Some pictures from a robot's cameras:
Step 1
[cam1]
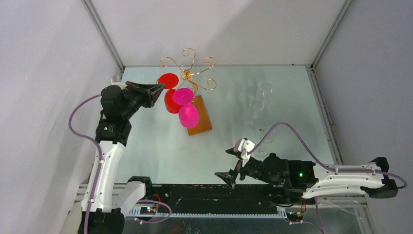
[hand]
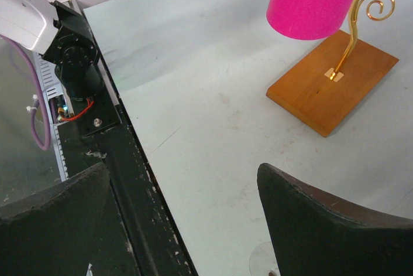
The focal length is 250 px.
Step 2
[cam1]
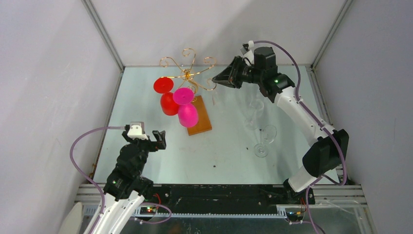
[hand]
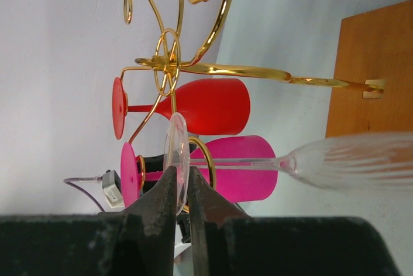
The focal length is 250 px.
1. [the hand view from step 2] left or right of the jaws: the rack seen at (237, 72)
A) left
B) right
B
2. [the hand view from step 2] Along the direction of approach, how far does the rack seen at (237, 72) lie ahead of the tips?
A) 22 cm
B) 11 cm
B
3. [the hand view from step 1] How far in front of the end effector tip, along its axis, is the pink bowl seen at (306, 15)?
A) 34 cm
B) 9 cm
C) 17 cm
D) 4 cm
C
